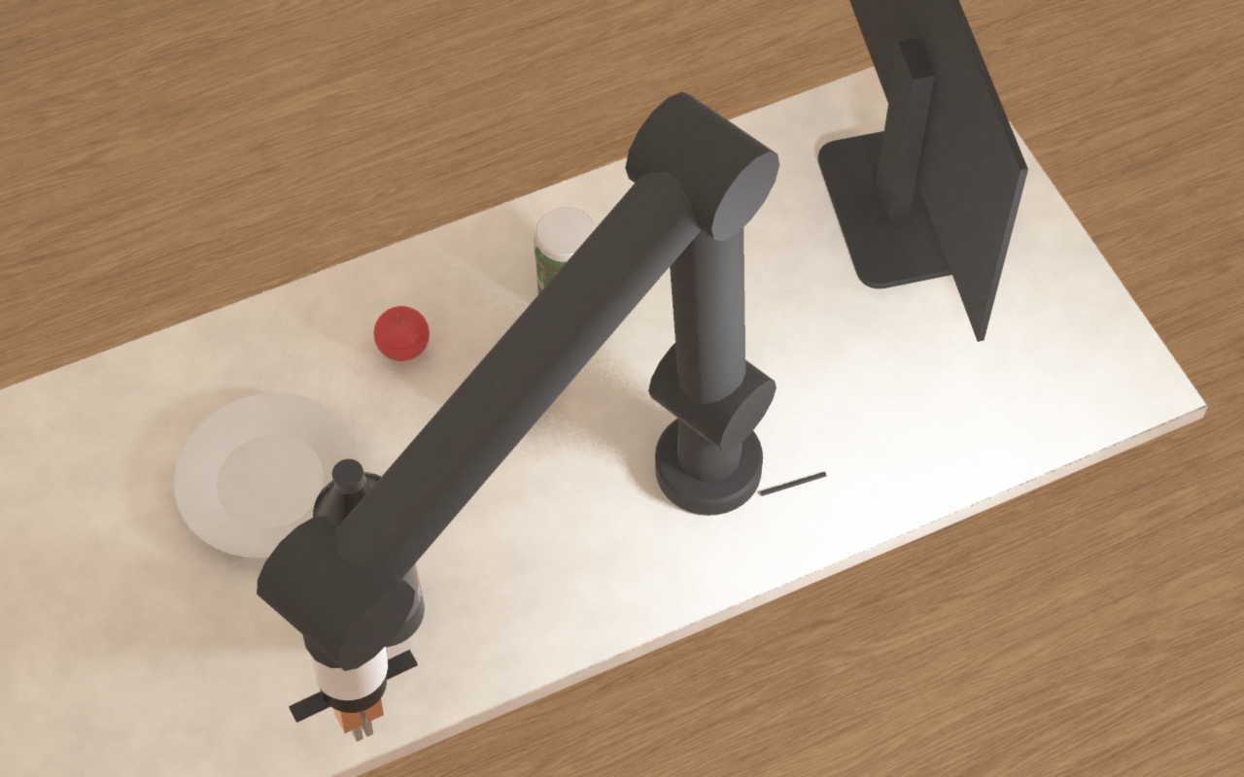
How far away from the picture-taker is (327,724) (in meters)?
2.173

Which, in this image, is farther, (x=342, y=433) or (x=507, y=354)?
(x=342, y=433)

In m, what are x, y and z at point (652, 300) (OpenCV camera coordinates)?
(0.036, -0.103, 2.440)

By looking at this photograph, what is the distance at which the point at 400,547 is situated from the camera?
174.0cm

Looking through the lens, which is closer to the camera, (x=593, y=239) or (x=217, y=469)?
(x=593, y=239)

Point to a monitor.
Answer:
(928,159)

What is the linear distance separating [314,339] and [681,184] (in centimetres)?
77.8

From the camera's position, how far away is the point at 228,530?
2280 mm

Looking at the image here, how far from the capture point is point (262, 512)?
229.8 cm

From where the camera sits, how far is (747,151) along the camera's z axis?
1.757 metres

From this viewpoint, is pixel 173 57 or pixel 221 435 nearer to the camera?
pixel 221 435

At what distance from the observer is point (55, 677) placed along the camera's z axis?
2.204 metres

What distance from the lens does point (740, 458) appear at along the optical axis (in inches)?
90.10

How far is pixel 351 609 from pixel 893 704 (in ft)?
5.376

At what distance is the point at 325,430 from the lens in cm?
233.9

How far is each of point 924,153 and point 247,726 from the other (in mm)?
980

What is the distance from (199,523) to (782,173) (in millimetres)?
818

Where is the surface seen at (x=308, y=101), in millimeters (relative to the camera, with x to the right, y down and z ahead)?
(-575, -527, 3804)
